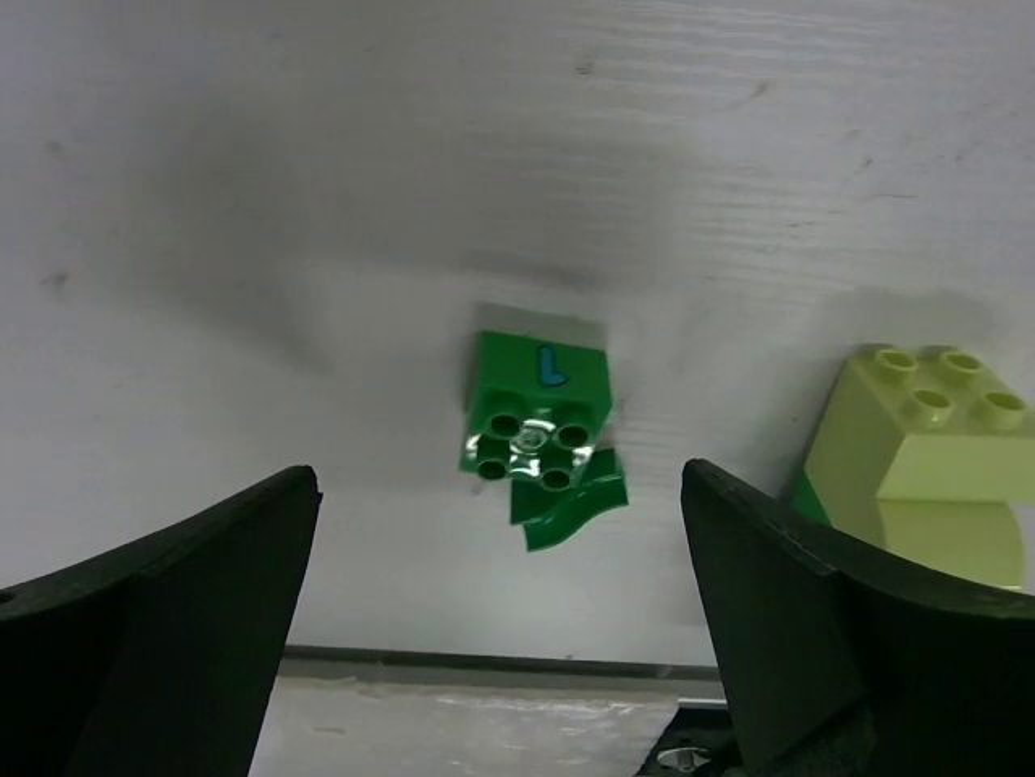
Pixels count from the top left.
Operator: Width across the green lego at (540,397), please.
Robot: 3.1 cm
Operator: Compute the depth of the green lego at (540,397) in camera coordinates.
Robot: 14.4 cm
